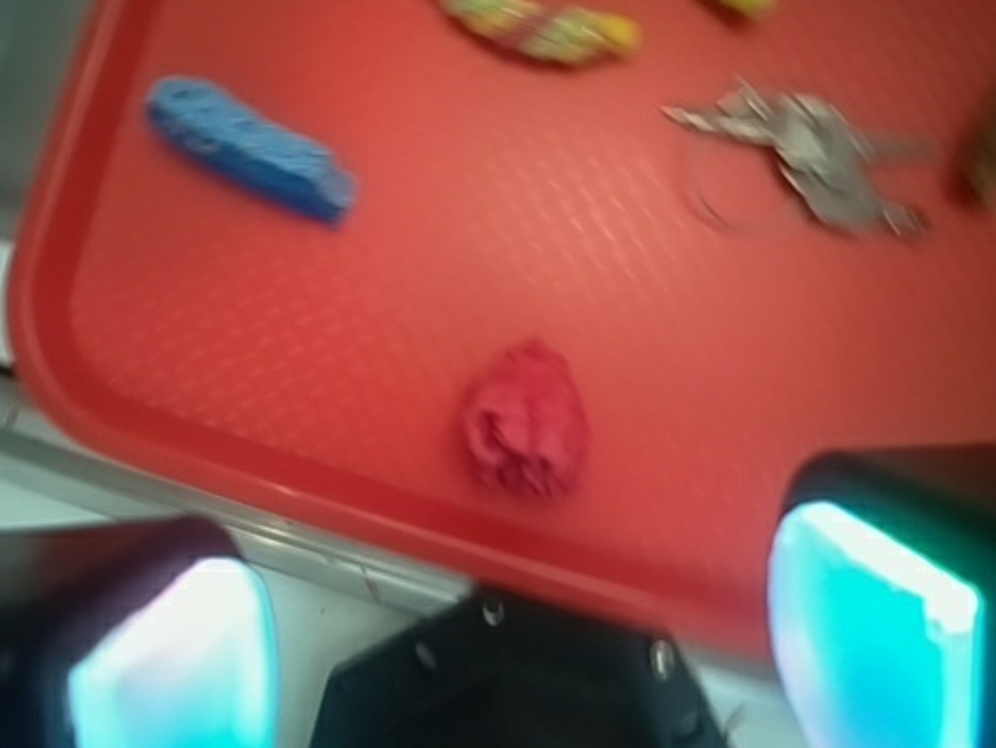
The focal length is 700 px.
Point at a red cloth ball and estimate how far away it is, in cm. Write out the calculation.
Position in the image: (526, 429)
Edge pixels: (507, 353), (543, 497)
Size in the image = √((543 - 507)² + (497 - 353)²) = 148 px
Real size ≈ 4.6 cm
Depth = focal length × real size / size in the image = 700 × 4.6 / 148 = 21.8 cm
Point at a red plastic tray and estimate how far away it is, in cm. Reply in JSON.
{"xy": [280, 363], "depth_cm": 24.7}
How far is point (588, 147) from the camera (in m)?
0.25
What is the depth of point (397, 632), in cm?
23.5
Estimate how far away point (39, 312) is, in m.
0.24
